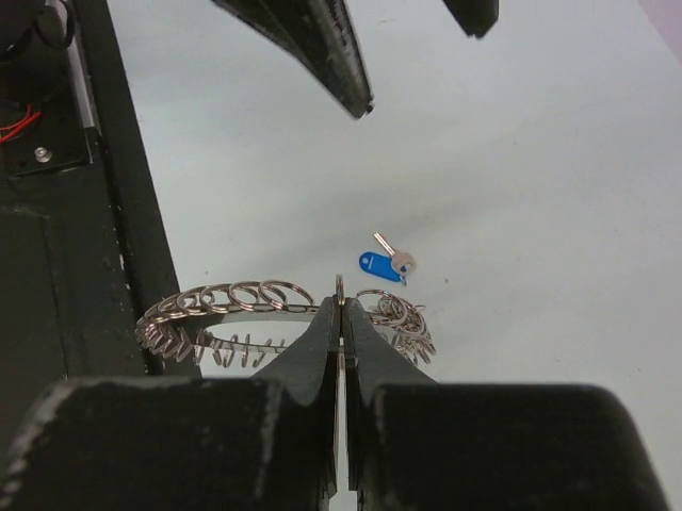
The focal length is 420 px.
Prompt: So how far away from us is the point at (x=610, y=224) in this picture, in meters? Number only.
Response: 0.469

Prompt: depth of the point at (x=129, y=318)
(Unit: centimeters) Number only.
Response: 36.3

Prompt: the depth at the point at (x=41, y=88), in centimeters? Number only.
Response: 39.5

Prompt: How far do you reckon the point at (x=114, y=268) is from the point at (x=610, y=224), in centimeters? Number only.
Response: 52.0

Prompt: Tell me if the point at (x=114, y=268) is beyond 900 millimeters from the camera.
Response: No.

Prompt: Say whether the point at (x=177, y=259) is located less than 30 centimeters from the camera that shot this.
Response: No.

